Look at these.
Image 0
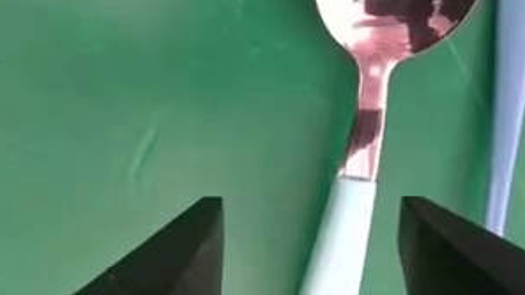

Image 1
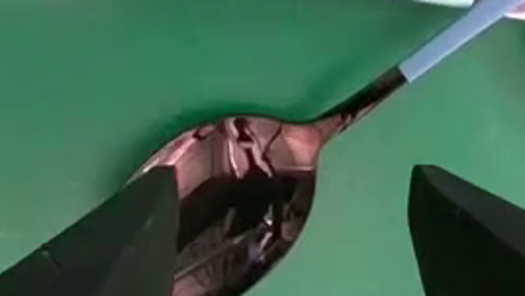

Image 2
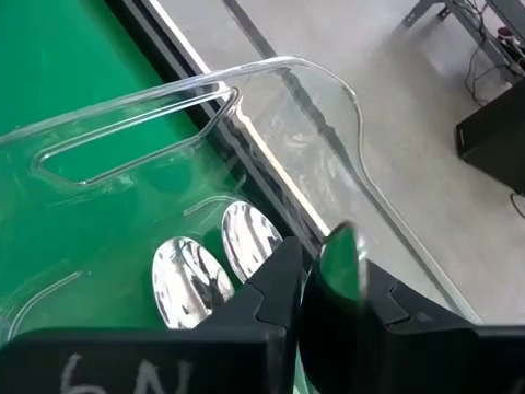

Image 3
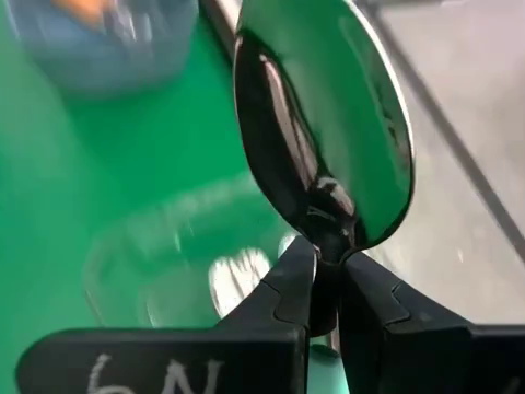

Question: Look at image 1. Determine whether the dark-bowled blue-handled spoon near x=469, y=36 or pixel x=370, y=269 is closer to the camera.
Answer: The dark-bowled blue-handled spoon near x=469, y=36 is nearer the lens.

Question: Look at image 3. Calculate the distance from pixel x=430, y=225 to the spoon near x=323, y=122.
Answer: Approximately 137.6 cm.

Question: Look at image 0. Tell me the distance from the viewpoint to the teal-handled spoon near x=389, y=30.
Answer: Roughly 12.6 cm from the viewpoint.

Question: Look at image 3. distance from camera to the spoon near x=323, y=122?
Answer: That's 8.9 cm.

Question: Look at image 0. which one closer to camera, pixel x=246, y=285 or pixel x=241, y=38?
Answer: It's pixel x=241, y=38.

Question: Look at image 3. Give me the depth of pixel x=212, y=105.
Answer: The camera is 36.1 cm from pixel x=212, y=105.

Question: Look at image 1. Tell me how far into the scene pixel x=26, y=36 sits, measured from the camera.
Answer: It's about 14.9 cm away.

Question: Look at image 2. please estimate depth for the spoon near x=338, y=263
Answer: Somewhere near 8.4 cm.

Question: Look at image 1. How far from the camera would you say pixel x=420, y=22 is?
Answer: About 16.1 cm.

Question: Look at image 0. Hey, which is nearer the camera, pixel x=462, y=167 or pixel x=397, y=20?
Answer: Pixel x=397, y=20, it seems.

